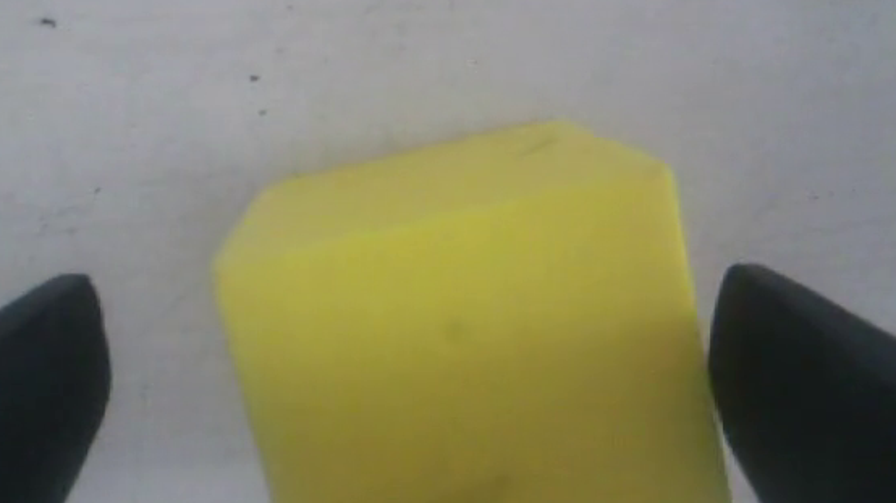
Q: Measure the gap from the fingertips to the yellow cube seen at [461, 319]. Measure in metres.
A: 0.028 m
